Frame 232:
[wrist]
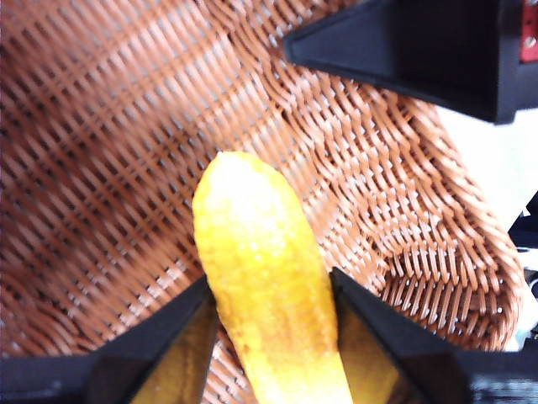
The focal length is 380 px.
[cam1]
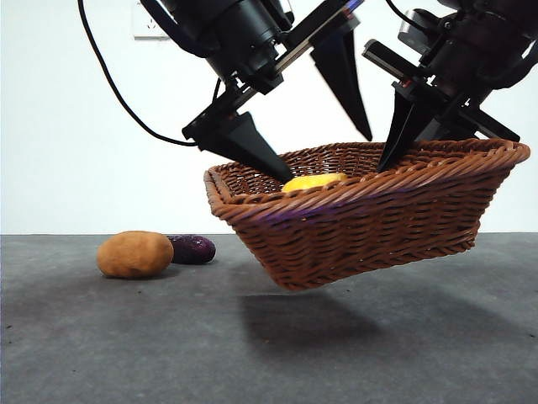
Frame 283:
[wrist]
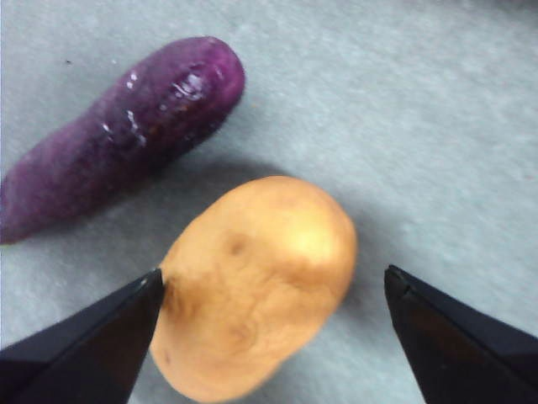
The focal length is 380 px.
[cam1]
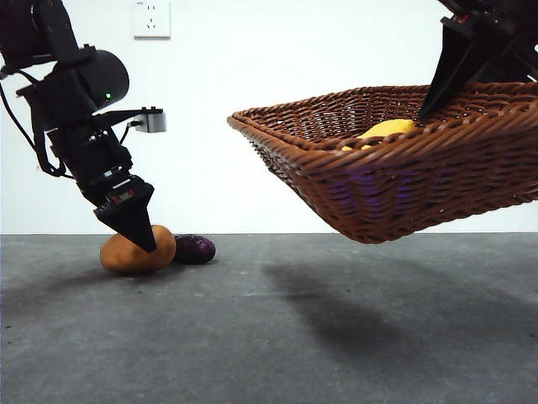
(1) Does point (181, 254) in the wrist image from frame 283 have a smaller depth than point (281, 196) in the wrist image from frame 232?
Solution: no
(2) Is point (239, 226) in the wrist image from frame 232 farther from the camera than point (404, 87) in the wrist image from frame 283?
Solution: no
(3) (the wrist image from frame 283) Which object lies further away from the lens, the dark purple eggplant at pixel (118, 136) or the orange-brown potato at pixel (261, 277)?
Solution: the dark purple eggplant
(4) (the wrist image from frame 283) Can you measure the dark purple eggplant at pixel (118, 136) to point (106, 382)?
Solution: 107 mm
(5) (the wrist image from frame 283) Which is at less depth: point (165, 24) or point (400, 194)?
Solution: point (400, 194)
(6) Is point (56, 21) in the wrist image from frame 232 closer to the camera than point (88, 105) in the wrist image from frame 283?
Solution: yes
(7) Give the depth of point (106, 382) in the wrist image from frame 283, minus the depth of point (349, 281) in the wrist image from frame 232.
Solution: -31 mm
